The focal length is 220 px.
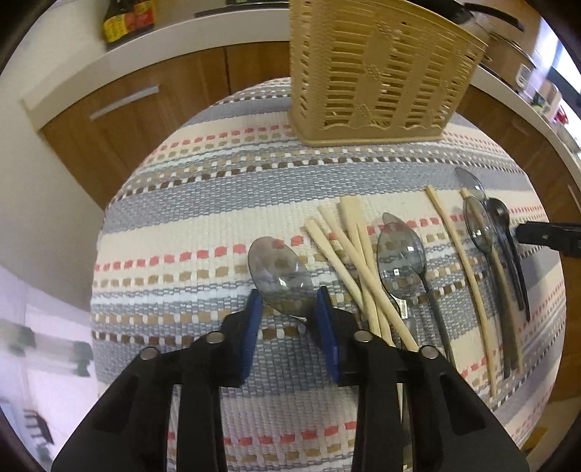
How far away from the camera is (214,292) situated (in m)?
0.132

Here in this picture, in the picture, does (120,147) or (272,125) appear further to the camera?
(120,147)

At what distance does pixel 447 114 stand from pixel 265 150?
0.206m

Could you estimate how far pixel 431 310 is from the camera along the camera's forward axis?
0.126m

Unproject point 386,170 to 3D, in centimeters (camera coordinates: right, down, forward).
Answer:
(8.6, -6.3, 17.9)

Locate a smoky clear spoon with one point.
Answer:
(279,275)

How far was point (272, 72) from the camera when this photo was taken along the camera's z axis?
10.26 inches

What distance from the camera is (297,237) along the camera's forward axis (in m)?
0.149

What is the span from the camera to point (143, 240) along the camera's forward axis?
0.479 ft

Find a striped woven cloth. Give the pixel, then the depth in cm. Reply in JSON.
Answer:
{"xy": [189, 203], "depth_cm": 16.0}

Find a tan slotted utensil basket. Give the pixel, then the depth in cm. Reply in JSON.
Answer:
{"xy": [374, 73], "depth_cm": 12.4}

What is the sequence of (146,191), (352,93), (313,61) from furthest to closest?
1. (146,191)
2. (352,93)
3. (313,61)

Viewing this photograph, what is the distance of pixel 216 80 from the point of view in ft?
0.832

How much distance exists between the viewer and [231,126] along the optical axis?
0.661ft

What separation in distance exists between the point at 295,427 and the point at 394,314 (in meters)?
0.091

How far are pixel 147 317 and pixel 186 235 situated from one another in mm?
66

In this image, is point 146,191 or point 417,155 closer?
point 146,191

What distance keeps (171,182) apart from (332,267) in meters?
0.149

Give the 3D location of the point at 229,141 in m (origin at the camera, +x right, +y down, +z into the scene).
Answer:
(-0.057, -0.093, 0.191)

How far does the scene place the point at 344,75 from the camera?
0.126 metres
